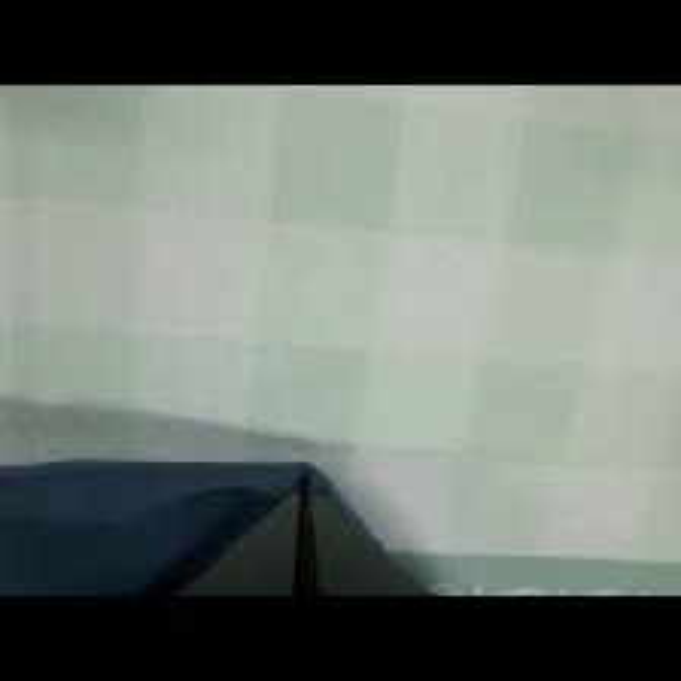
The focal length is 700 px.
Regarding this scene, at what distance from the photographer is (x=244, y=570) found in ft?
0.464

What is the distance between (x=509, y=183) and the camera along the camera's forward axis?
25.3 cm

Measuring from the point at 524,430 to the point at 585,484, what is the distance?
3.8 cm

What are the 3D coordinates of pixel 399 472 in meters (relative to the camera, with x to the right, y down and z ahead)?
(0.042, 0.038, 0.284)

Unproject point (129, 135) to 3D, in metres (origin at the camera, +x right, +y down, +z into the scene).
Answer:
(-0.056, -0.081, 0.233)

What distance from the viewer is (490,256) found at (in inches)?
10.29

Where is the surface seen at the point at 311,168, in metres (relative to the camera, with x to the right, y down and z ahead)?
(0.006, -0.073, 0.243)

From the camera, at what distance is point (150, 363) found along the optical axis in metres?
0.260

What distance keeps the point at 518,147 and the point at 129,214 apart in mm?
140

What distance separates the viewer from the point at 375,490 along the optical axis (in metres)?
0.286

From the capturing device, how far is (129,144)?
0.768ft

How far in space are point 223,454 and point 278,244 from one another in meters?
0.084

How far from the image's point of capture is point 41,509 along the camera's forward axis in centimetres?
25.5

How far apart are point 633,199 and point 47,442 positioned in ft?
0.777

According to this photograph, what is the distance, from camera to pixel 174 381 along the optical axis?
0.263m

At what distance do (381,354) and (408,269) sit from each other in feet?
0.112

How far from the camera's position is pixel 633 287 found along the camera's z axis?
27.0cm

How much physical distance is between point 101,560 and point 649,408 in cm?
22.6
